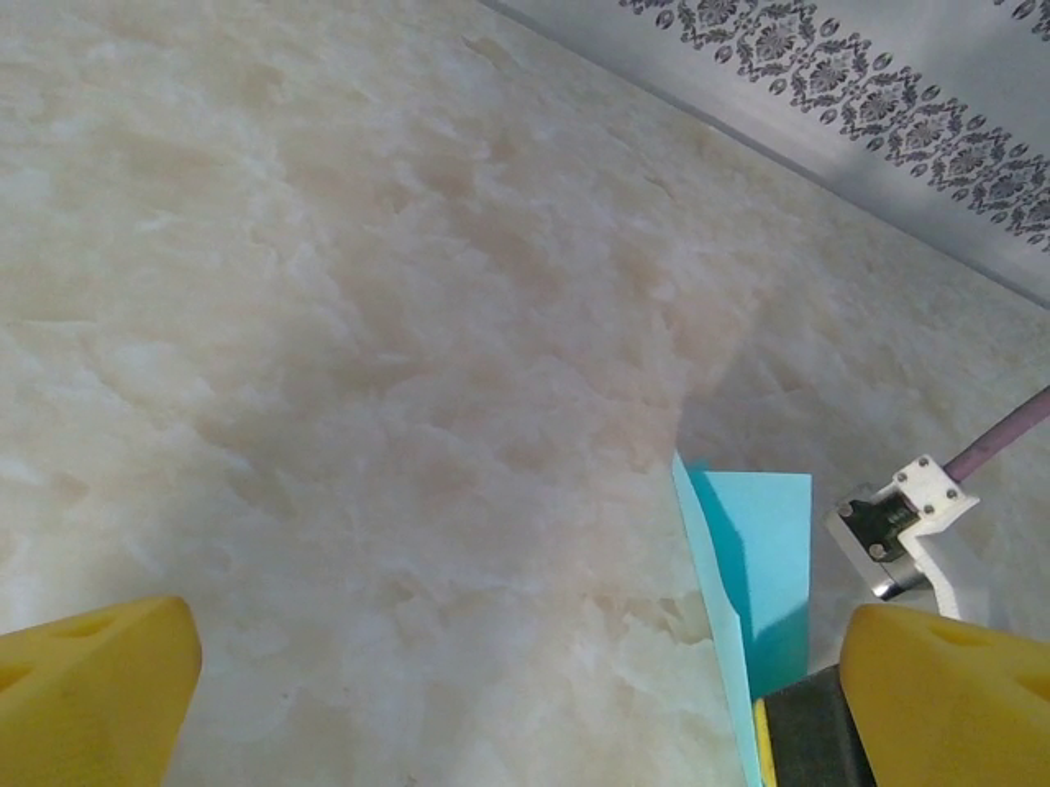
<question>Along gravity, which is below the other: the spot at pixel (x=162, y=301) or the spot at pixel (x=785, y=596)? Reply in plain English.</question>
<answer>It's the spot at pixel (x=162, y=301).</answer>
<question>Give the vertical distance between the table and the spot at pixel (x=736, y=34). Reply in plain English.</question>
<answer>It's 5.9 cm up.</answer>
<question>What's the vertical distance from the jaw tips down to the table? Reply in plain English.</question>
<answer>The drop is 16.4 cm.</answer>
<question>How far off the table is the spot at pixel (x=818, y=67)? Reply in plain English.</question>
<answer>It's 7.0 cm up.</answer>
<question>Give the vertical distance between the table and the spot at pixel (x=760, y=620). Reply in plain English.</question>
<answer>Its height is 3.1 cm.</answer>
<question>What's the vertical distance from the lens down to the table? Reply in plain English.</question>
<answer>It's 25.3 cm up.</answer>
